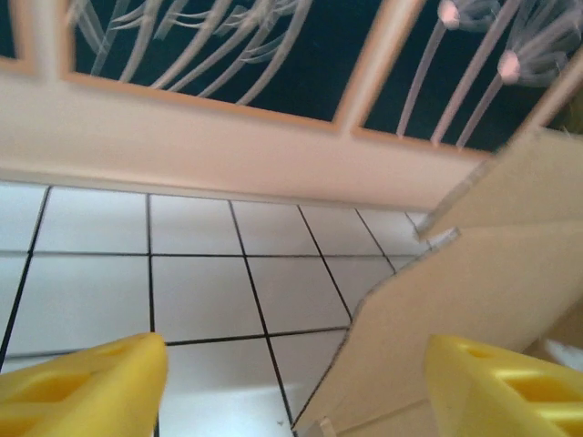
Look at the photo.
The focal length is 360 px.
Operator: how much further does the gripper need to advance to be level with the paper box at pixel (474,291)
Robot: Around 91 millimetres to go.
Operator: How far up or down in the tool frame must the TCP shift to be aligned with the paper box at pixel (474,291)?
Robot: The gripper should go 51 millimetres down.
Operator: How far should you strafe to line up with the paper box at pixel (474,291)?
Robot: 100 millimetres to the right or so.
